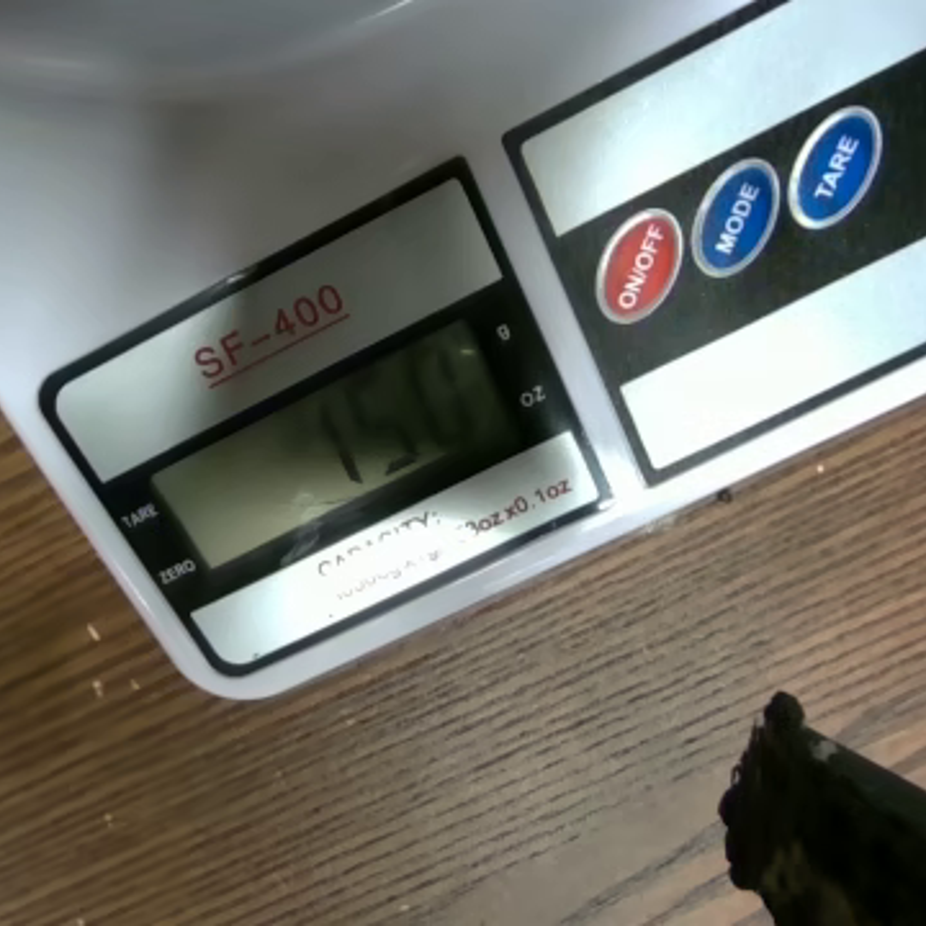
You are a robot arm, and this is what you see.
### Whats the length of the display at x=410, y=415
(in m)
Somewhere around 0.050 meters.

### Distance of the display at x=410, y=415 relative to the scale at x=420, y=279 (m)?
Straight line: 0.020 meters.

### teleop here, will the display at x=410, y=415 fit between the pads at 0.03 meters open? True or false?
True

